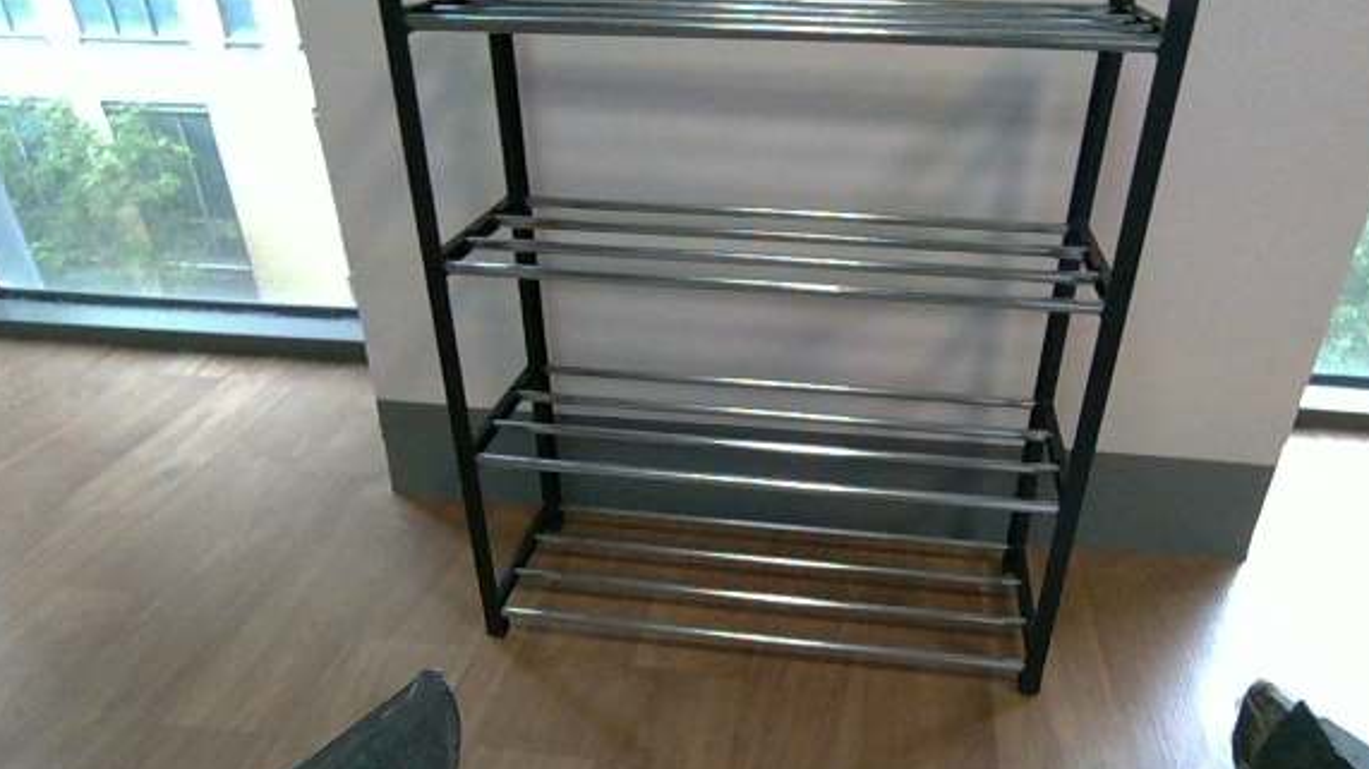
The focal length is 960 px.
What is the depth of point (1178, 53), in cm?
51.3
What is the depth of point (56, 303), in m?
1.51
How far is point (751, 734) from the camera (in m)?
0.76
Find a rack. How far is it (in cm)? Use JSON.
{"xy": [749, 576], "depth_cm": 93.7}
